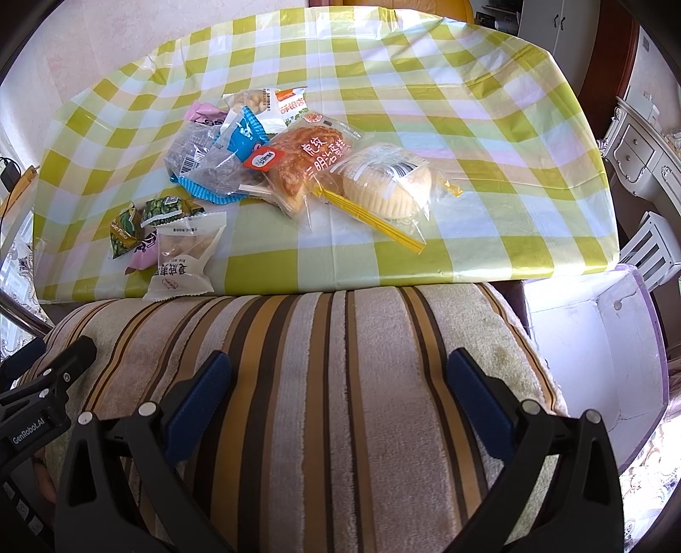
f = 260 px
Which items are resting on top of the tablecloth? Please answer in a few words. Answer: Packaged snacks
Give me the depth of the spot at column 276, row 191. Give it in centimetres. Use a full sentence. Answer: In this image, the depth of the spot at column 276, row 191 is roughly 18.9 cm.
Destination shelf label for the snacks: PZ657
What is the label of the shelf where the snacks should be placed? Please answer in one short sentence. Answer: The snacks should be placed on the shelf labelled PZ657.
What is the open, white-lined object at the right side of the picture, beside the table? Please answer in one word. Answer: Box
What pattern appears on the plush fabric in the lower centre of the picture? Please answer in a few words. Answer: Brown, tan and dark stripes
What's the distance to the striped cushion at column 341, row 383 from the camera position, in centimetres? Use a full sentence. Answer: The depth of the striped cushion at column 341, row 383 is 9.9 cm.
